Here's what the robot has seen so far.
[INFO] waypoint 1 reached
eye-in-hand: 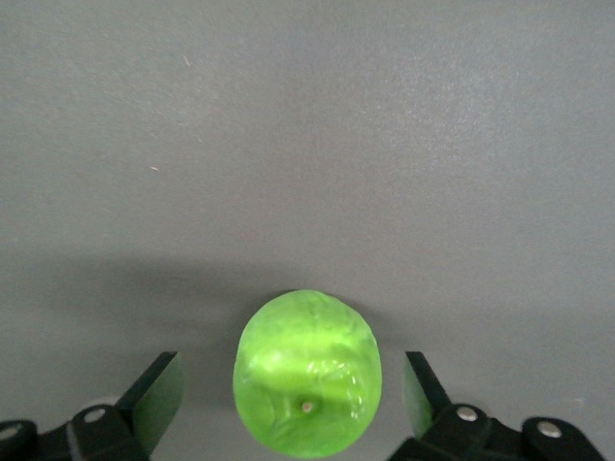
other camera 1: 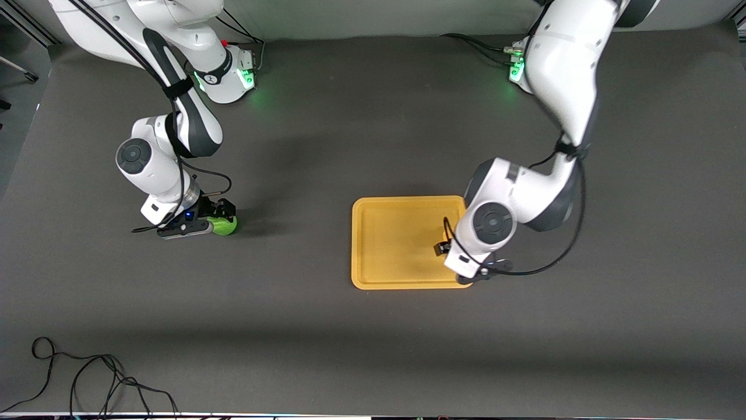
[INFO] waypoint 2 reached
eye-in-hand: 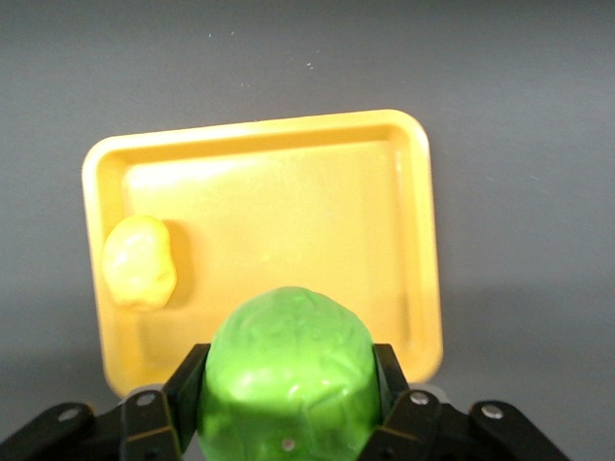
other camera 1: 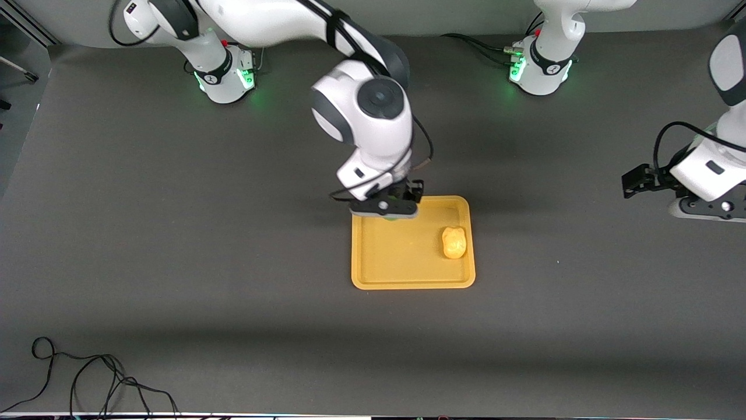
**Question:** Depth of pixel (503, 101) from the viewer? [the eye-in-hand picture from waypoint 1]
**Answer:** 8.3 inches

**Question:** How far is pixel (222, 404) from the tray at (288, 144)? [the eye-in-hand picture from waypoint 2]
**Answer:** 11.0 inches

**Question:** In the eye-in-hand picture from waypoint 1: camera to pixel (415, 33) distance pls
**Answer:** 8.2 inches

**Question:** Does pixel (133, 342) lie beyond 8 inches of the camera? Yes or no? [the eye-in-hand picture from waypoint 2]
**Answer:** yes

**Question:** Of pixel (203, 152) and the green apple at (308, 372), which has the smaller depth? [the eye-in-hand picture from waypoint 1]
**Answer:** the green apple at (308, 372)

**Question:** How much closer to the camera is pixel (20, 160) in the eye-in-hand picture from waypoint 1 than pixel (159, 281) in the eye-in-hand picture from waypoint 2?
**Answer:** 5.3 inches

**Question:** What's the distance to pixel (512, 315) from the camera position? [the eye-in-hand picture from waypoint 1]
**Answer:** 8.7 inches

